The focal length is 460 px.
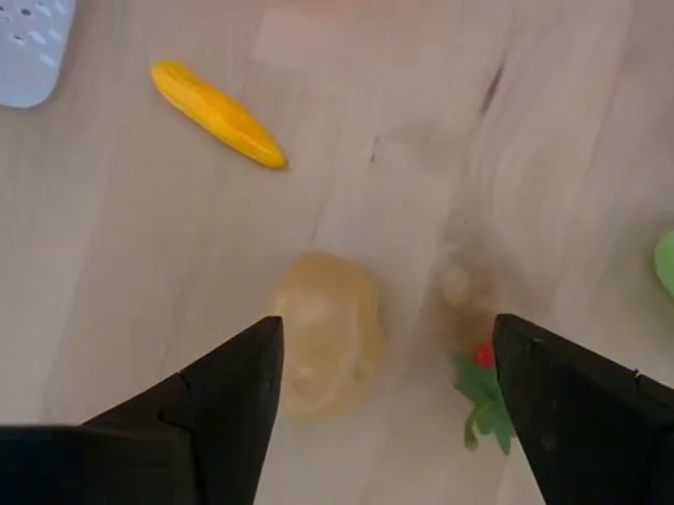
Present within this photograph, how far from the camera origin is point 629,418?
0.061 meters

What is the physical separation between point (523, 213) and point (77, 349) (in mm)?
187

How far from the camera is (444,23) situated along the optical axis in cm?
17.9

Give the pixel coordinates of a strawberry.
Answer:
(483,393)

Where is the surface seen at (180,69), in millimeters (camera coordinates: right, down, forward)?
(-63, -73, 181)

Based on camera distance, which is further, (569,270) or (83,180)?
(83,180)

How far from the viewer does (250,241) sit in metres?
0.182

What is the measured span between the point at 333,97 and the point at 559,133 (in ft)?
0.290

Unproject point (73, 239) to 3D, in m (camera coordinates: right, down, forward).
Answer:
(-0.111, -0.006, 0.190)

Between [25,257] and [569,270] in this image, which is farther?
[25,257]

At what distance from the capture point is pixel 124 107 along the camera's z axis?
191mm

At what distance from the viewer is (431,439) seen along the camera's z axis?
17.2cm

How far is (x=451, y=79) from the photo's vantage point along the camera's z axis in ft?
0.583

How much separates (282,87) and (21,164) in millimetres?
118

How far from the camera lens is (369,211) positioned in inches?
7.02

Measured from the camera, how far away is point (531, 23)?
176mm

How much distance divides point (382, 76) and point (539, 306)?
10.8 centimetres
